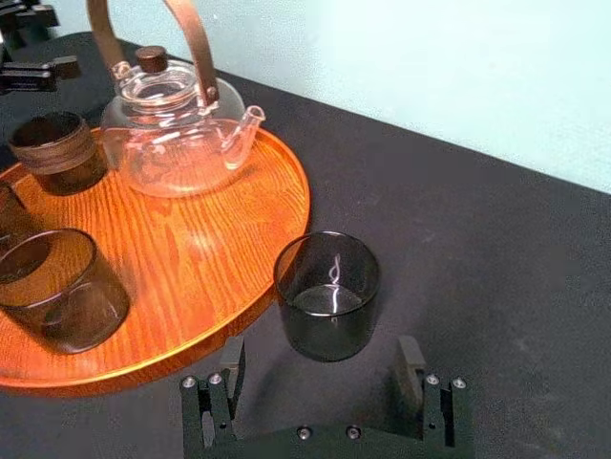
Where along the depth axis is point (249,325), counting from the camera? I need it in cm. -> 26.7 centimetres
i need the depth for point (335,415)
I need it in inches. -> 8.8 inches
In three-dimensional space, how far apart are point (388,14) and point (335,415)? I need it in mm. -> 379 millimetres
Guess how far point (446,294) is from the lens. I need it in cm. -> 27.8 centimetres
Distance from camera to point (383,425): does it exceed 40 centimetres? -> Nope
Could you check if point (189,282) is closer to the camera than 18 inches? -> Yep
